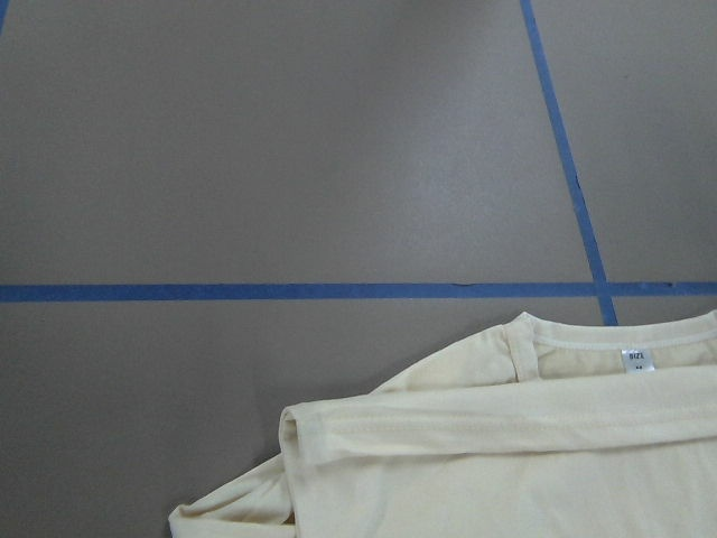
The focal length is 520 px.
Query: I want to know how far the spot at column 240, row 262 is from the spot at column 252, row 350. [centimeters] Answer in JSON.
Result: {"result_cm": 5.4}
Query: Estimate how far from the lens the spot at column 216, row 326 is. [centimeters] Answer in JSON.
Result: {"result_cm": 29.6}
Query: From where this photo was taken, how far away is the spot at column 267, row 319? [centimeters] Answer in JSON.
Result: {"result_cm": 30.2}
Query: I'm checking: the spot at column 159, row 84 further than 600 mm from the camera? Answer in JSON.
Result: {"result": false}
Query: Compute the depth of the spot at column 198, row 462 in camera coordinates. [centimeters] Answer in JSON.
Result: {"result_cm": 26.8}
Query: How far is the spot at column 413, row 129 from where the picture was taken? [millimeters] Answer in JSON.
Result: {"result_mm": 370}
